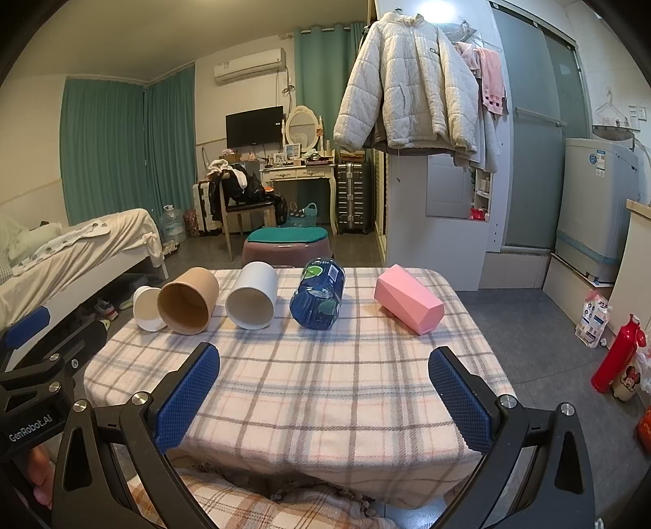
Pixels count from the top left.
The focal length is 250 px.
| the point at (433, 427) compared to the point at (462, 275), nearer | the point at (433, 427) |
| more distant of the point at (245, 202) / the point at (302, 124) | the point at (302, 124) |
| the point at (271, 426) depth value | 0.2m |
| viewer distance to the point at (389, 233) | 1.3m |
